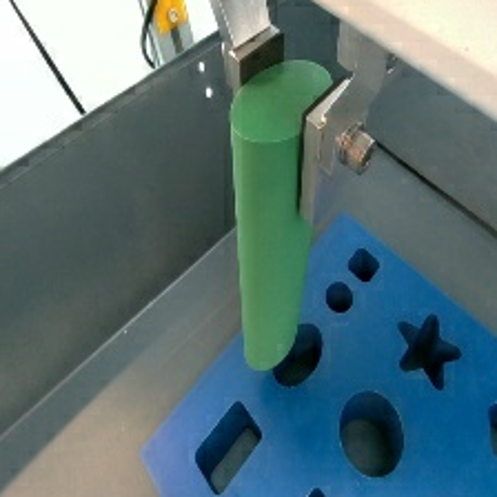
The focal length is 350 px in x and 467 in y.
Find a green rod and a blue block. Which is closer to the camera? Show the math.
Green rod: pixel (271, 220), depth ≈ 14.3 cm
Blue block: pixel (471, 364), depth ≈ 25.0 cm
Compare the depths: 14.3 < 25.0
Closer to the camera: green rod
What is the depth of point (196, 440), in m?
0.244
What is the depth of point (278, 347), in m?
0.209
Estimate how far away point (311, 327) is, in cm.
28.1
